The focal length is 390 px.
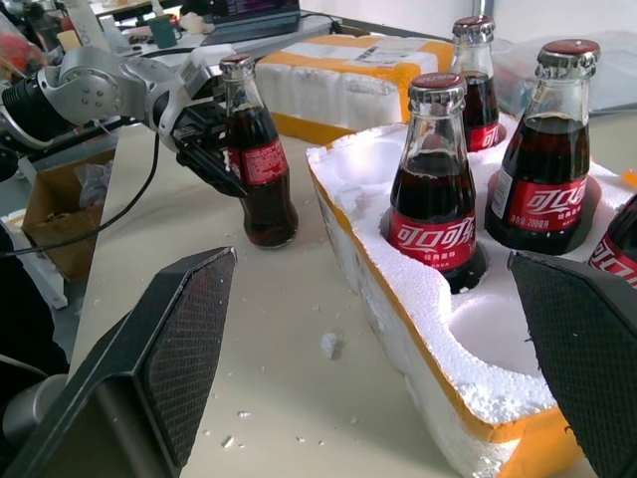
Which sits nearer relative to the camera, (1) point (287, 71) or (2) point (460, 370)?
(2) point (460, 370)

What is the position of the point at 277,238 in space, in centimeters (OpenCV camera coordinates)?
(-3.8, -0.1, 38.2)

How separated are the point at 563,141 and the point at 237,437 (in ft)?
0.86

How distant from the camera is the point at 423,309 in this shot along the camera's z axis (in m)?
0.19

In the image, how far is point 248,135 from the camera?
1.075ft

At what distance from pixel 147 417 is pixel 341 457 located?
20.3cm

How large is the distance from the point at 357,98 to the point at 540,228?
29.2 cm

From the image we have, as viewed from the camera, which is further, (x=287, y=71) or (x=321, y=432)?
(x=287, y=71)

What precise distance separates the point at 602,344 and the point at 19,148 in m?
0.50

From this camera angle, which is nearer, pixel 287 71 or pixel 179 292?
pixel 179 292

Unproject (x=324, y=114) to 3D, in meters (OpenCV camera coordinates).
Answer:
(0.011, -0.163, 0.513)

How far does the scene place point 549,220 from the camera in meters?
0.24

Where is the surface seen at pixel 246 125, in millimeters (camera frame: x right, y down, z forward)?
(-58, -94, 326)

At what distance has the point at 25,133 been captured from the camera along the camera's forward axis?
1.263 feet

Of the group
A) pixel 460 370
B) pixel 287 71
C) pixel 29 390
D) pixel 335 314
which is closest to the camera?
pixel 460 370

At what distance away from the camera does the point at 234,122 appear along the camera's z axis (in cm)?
32.6

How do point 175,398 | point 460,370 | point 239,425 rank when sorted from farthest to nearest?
1. point 239,425
2. point 460,370
3. point 175,398

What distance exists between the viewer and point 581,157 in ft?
0.73

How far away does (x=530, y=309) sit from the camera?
93mm

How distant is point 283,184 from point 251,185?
0.03 metres

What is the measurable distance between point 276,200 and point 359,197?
4.40 inches

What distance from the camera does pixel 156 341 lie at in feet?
0.20

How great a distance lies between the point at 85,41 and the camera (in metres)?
1.23
